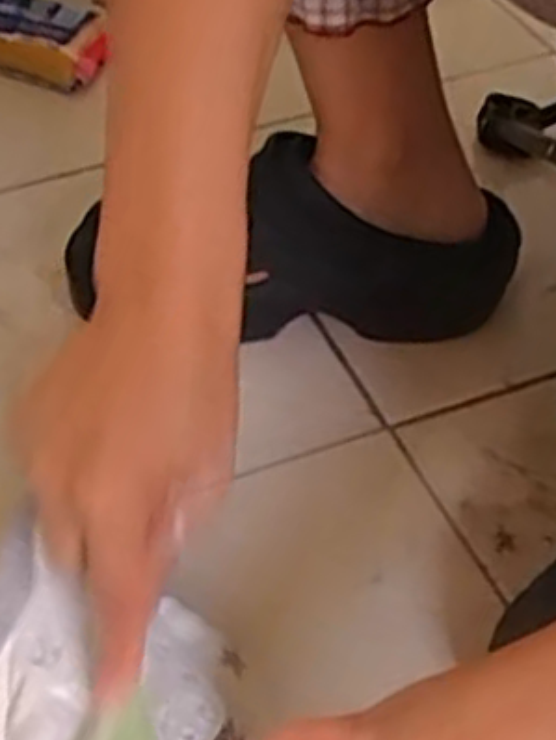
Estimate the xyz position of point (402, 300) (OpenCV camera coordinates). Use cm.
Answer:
(7.4, -4.0, 65.6)

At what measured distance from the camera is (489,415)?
61.8 centimetres

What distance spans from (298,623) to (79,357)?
0.198m

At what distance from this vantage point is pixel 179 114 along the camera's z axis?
39.2 centimetres

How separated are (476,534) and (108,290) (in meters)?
0.256

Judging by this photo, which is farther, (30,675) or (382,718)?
(30,675)

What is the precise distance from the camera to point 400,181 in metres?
0.601

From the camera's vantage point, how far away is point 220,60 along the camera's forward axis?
38.9 centimetres

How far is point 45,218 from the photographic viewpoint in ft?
2.405

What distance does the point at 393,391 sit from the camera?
0.644 metres

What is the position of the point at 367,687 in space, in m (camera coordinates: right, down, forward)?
(0.042, 0.149, 0.499)

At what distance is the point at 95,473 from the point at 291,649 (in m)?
0.191

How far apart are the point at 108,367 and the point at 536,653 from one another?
0.171 metres

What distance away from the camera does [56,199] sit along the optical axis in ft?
2.450

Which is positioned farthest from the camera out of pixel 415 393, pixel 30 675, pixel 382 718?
pixel 415 393

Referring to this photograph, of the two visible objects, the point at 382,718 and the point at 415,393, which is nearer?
the point at 382,718

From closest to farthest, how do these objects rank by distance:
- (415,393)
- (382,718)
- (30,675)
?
(382,718) < (30,675) < (415,393)

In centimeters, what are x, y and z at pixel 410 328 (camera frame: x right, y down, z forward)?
(7.8, -2.4, 65.7)

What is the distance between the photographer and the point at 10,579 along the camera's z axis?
41.9 cm

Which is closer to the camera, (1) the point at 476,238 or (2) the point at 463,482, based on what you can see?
(2) the point at 463,482

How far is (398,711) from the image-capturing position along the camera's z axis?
1.116 ft

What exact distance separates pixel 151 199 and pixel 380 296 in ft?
0.934

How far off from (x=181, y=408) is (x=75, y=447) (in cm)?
3.9
